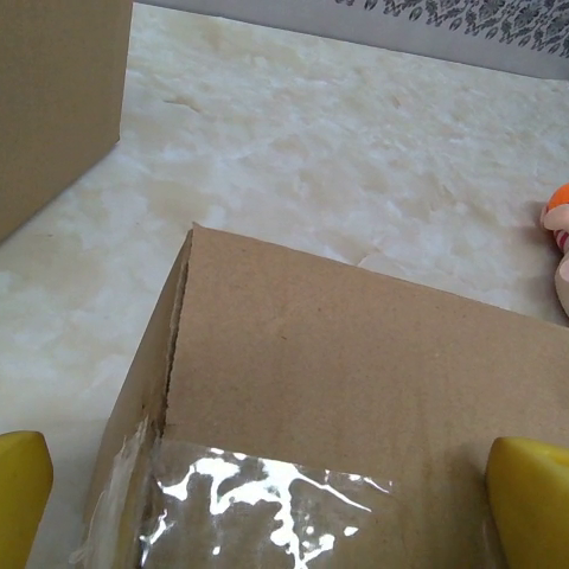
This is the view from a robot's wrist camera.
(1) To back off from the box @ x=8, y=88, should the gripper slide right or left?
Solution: right
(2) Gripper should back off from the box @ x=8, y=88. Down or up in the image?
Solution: down
